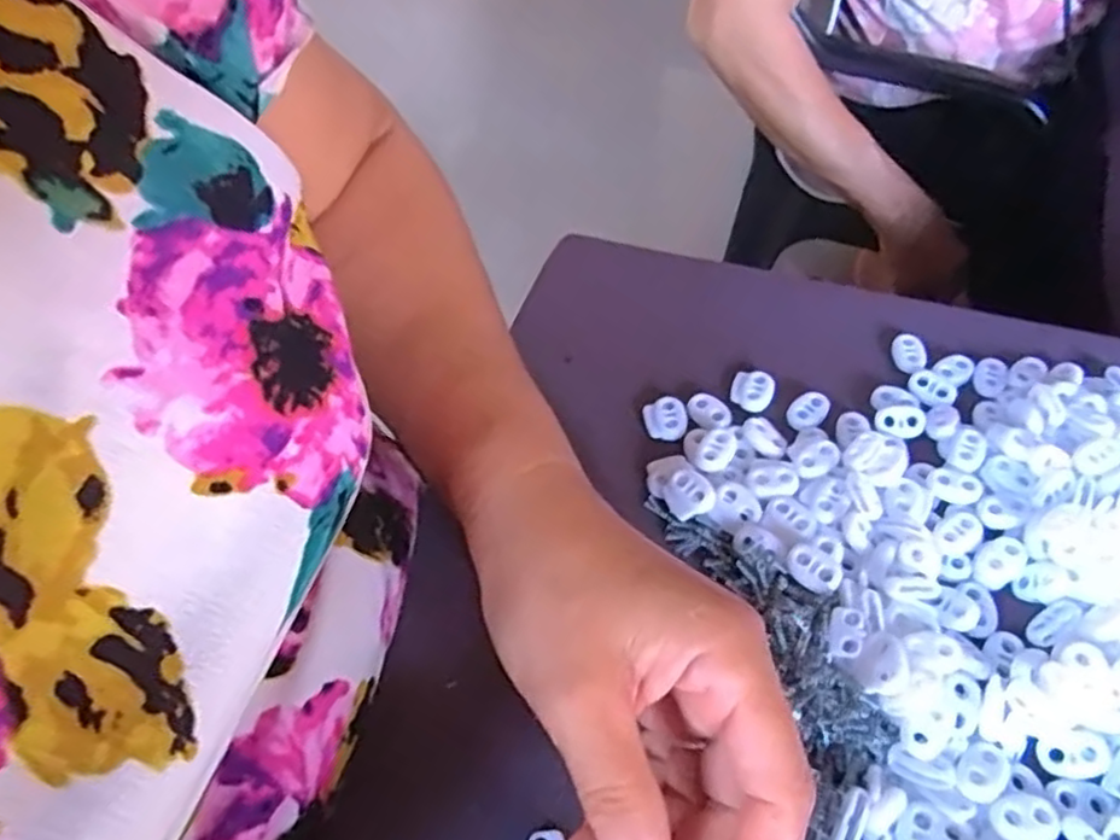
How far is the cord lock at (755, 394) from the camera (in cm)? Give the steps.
Edge pixels: (729, 392), (775, 392)
Actual span ≈ 2.2 cm
Span in pixels = 775 - 729 = 46 px
Focal length ≈ 780 px
Depth = focal length × actual span / span in pixels = 780 × 2.2 / 46 = 37.3 cm
